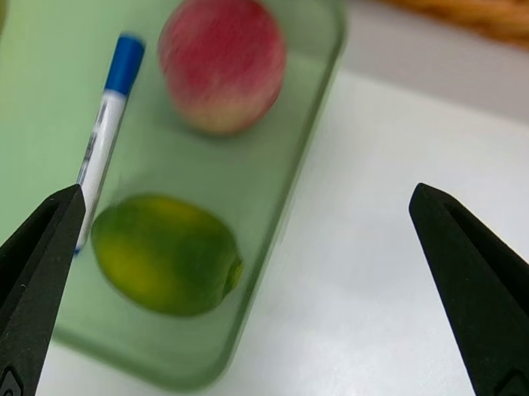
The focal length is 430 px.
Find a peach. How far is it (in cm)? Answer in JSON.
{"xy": [220, 60], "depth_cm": 21.0}
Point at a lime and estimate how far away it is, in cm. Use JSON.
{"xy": [165, 254], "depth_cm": 21.5}
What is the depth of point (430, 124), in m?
0.26
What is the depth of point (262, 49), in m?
0.21
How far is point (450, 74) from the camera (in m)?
0.26
